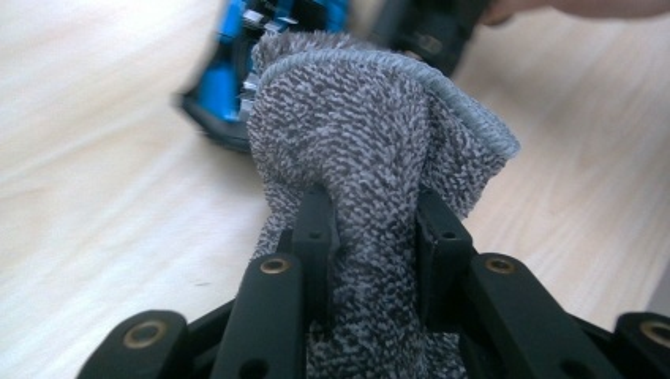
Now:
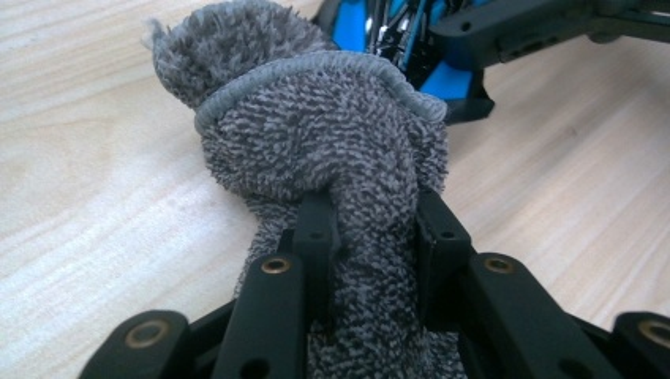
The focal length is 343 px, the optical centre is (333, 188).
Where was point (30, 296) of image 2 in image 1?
out of view
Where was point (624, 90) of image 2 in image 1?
[481, 92]
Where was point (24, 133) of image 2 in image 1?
out of view
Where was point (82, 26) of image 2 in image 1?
[18, 117]
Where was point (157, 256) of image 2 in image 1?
[95, 286]
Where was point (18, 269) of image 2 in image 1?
out of view
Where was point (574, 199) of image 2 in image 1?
hidden
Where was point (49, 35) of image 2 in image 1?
out of view
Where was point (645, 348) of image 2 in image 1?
on the gripper
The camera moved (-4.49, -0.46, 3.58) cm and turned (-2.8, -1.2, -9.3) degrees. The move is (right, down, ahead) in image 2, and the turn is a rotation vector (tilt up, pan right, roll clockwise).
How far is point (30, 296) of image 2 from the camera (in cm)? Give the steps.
In image 1: out of view, so can't triangulate
Depth by eye ≈ 10.2 cm
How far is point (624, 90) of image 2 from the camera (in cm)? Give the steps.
In image 1: (481, 92)
Lens distortion: small
Without the rotation = (481, 92) rotated by (2.8, 1.2, 9.3) degrees = (507, 99)
Parallax in x = 507 - 624 = -117 px
Pixels from centre = 507 - 333 = 174 px
Depth = (focal length * move right - pixels from centre * move ahead) / parallax = (343 * (-4.49) - 174 * 3.58) / (-117) = (-1540.07 - 622.92) / (-117) = -2162.99 / (-117) = 18.5 cm
